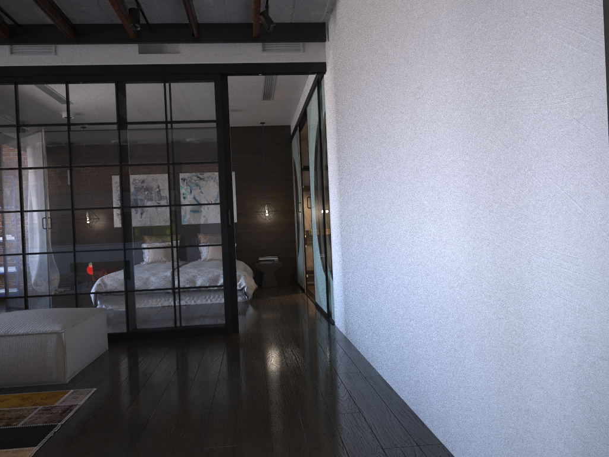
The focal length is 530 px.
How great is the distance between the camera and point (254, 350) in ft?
13.4

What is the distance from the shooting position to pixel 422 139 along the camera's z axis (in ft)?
7.49

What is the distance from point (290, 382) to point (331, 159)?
7.43 ft

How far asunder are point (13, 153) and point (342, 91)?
2.90 m

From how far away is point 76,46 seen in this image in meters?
4.64

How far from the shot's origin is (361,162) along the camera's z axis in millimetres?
3536

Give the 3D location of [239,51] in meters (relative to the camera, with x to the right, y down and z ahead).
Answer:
(-0.59, -1.60, 4.78)

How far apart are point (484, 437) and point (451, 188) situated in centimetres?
88

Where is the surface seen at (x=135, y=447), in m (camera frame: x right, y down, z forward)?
(-0.74, 0.96, 2.30)

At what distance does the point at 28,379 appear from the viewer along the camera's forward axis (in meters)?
3.35

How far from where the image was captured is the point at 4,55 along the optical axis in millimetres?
4582

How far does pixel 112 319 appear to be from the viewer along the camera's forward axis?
4.69m

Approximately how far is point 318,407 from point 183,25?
3.39 meters

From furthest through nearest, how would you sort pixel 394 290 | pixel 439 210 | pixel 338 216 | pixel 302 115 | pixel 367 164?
pixel 302 115 → pixel 338 216 → pixel 367 164 → pixel 394 290 → pixel 439 210

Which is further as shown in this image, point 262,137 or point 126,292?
point 262,137

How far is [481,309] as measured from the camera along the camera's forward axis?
5.80 ft

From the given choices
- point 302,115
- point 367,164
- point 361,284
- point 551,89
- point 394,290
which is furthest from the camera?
point 302,115

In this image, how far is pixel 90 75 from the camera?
4671 millimetres

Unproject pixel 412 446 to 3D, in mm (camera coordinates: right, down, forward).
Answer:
(449, 904, 2182)

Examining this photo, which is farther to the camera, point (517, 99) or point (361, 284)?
point (361, 284)

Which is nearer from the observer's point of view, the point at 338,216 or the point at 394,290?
the point at 394,290

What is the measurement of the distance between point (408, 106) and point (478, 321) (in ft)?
3.65

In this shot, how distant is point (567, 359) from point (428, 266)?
39.8 inches
